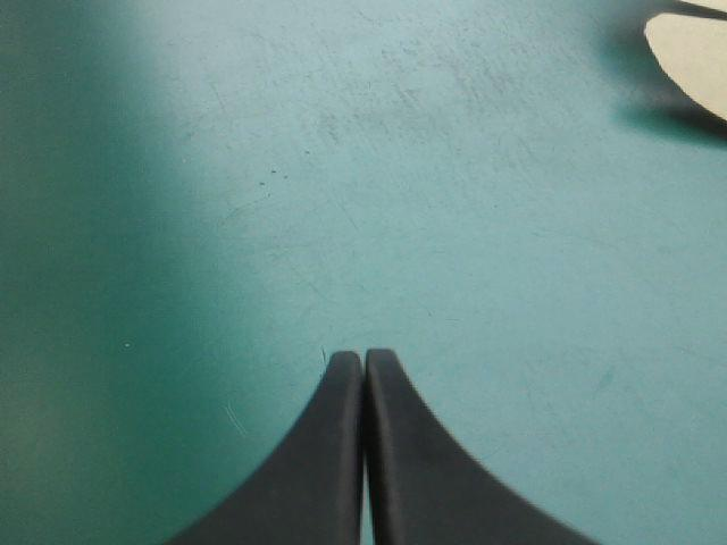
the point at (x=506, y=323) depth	12.1 inches
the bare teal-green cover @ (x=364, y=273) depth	13.0 inches
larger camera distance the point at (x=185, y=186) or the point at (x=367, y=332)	the point at (x=185, y=186)
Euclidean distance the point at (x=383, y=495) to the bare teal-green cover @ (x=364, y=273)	10.1 inches
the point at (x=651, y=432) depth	10.5 inches
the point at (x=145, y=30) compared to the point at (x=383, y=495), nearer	the point at (x=383, y=495)
